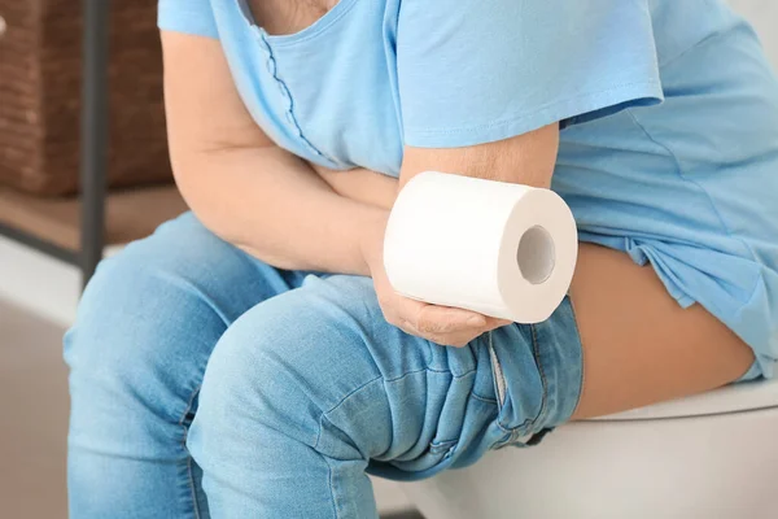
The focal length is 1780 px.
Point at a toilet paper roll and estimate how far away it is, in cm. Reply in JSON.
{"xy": [480, 247], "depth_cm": 114.4}
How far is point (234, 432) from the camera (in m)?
1.259
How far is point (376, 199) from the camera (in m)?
1.421
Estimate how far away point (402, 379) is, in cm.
127.3
